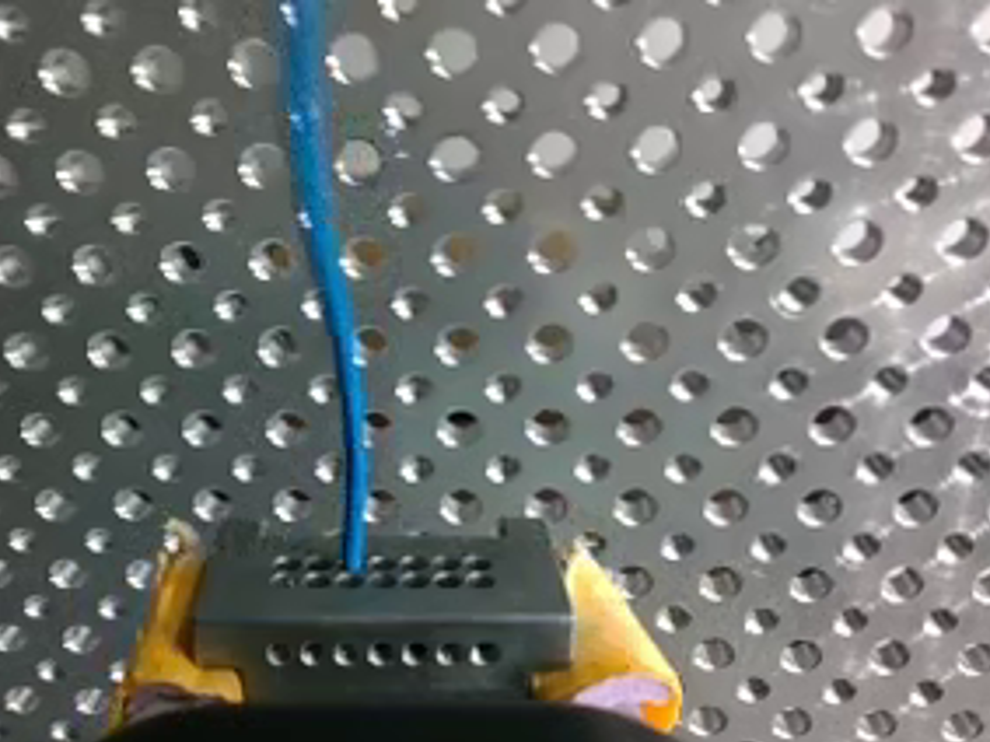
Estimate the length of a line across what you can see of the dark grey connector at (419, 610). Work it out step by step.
Physical size ~ 4.1 cm
Edges: (194, 610), (571, 610)
Size in pixels = 571 - 194 = 377 px
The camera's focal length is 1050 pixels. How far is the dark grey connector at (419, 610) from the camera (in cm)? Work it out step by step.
Depth = focal length * physical size / size in pixels = 1050 * 4.1 / 377 = 11.4 cm
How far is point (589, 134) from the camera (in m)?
0.211
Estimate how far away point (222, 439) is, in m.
0.249
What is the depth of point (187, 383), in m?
0.244
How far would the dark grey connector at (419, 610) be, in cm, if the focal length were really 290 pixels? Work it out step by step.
Depth = focal length * physical size / size in pixels = 290 * 4.1 / 377 = 3.2 cm
